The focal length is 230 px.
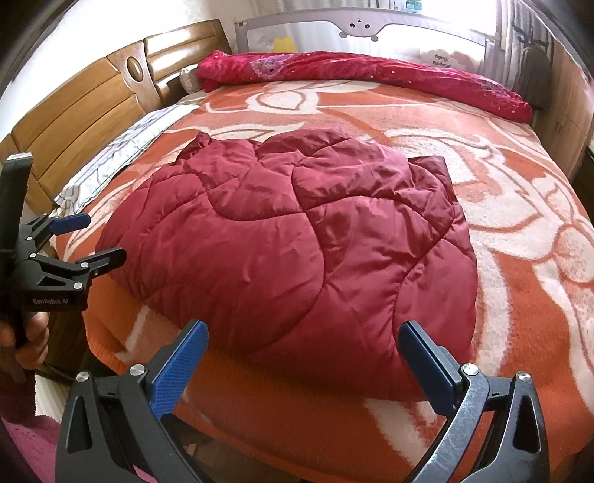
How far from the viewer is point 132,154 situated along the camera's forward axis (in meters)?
0.626

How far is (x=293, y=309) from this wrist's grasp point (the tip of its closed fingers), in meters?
0.038

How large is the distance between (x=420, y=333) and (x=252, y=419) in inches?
7.70

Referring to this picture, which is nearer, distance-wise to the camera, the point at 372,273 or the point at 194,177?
the point at 372,273

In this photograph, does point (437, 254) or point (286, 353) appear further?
point (437, 254)

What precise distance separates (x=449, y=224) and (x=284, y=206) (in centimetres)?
17.4

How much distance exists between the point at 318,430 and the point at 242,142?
1.354ft

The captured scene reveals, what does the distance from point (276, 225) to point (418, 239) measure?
0.133 meters

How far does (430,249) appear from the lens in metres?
0.194

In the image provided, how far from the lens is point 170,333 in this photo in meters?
0.253

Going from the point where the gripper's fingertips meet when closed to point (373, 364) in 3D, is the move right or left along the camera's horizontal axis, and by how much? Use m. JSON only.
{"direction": "right", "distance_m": 0.052}

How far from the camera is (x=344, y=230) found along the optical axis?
0.634 feet

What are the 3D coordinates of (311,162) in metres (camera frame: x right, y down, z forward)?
(0.012, -0.109, 0.256)

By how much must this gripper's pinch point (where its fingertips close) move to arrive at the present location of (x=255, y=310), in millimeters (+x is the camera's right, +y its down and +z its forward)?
(-36, 6, 40)

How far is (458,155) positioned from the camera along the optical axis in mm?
408

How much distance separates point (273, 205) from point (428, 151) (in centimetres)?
42.1

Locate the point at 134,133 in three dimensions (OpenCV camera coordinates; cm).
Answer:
(-73.0, -53.4, 69.9)

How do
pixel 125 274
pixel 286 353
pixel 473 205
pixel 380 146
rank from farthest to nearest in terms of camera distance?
1. pixel 473 205
2. pixel 380 146
3. pixel 125 274
4. pixel 286 353

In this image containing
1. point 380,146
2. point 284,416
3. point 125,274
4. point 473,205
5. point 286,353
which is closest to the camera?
point 286,353

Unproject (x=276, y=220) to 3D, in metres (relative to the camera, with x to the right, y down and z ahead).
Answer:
(-0.022, -0.031, 0.203)

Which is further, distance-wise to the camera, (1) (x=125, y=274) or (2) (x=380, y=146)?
(2) (x=380, y=146)

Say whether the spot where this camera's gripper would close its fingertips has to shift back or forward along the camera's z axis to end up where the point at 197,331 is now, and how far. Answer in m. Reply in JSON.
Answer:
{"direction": "back", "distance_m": 0.029}

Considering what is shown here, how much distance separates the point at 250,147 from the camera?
1.105 feet

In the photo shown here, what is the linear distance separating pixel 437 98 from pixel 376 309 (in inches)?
38.71

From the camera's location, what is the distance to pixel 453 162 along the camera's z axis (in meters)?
0.394

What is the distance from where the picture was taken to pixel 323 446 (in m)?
0.167

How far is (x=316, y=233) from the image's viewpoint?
196mm
